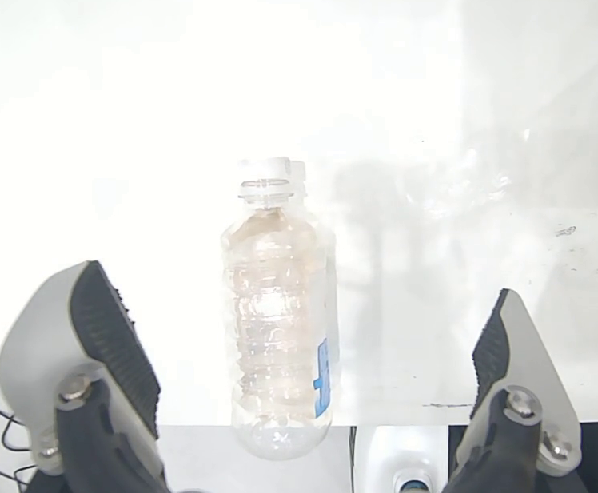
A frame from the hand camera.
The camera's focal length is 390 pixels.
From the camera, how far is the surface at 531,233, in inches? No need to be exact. 10 in
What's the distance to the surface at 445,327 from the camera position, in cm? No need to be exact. 26 cm
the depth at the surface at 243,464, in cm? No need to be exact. 101 cm
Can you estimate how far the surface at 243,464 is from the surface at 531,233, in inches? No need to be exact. 41 in
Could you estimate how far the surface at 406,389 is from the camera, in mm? 273 mm
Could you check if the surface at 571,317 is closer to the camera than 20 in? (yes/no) Yes
